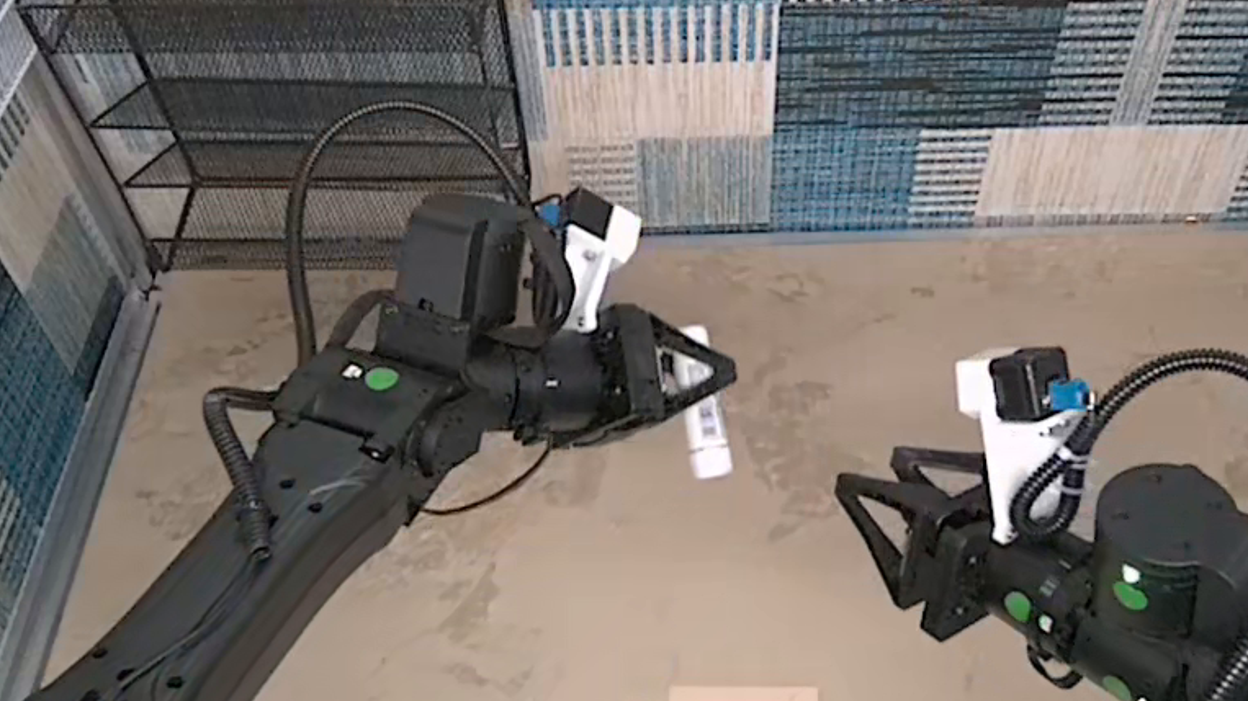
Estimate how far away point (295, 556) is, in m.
0.518
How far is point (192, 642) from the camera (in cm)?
47.7
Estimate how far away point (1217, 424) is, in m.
1.086
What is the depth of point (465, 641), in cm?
96.6
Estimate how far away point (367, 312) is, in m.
0.636
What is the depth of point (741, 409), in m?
1.098
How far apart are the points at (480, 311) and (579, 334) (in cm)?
8.5
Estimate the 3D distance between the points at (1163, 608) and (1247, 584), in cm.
3.7
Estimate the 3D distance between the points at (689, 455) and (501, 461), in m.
0.353
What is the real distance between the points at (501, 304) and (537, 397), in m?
0.062
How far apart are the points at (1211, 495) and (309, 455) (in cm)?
39.2
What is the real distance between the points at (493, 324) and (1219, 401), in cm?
74.1
